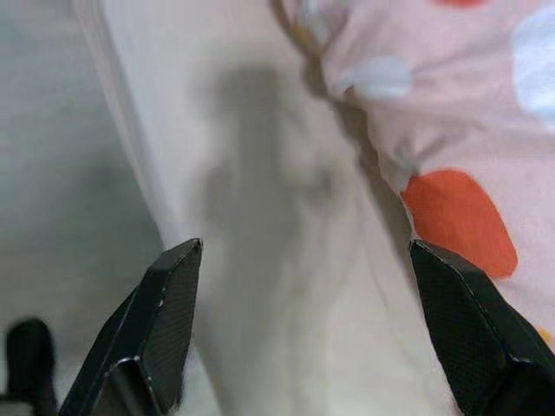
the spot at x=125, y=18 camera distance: 22 centimetres.
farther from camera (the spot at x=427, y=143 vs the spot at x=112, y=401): The spot at x=427, y=143.
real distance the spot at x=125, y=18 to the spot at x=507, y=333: 25 centimetres.
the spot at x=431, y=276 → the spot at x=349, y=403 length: 14 centimetres.
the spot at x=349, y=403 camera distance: 20 centimetres.
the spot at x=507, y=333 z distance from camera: 7 centimetres.
